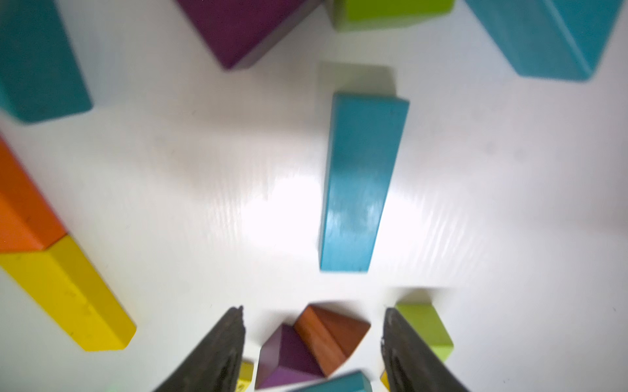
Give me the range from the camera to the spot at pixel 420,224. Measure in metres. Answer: 0.132 metres
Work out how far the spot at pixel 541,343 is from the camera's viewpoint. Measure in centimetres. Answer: 20.4 centimetres
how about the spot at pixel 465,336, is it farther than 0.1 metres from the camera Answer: Yep
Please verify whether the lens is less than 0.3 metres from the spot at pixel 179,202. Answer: Yep
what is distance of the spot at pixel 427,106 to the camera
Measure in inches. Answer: 3.9 inches
